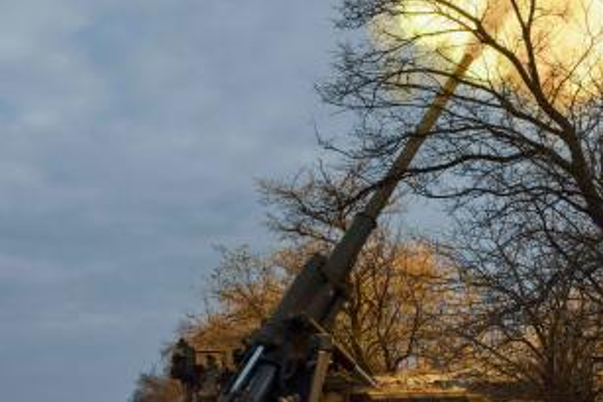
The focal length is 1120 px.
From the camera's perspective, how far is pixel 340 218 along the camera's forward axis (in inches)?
652

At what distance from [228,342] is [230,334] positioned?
335mm

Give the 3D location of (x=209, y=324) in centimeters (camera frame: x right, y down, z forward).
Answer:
(-351, 477, 4384)

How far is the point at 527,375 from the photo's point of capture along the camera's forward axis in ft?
54.0

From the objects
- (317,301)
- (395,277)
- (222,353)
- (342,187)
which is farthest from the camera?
(395,277)

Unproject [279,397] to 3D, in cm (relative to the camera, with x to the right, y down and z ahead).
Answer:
(-34, 321, 1847)

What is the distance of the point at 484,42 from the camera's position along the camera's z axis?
1328 cm

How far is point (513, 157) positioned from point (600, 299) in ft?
6.34

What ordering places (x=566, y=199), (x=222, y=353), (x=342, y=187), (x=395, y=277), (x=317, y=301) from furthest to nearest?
(x=395, y=277) > (x=222, y=353) > (x=317, y=301) > (x=342, y=187) > (x=566, y=199)

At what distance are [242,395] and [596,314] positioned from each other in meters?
8.28

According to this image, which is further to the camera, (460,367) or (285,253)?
(285,253)

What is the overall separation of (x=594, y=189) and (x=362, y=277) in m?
19.8

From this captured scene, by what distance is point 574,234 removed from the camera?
38.1 ft

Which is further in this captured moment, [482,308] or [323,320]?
[323,320]

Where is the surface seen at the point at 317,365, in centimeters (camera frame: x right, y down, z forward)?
(27, 269, 1835)

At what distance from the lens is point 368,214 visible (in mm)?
18550

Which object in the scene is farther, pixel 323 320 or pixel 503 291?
pixel 323 320

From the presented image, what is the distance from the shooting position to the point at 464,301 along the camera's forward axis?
49.5ft

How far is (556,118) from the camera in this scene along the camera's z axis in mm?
12696

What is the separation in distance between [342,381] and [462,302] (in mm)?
5034

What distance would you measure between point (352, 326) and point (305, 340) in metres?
13.2

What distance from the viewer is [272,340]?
1894 cm

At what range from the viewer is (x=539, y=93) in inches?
503
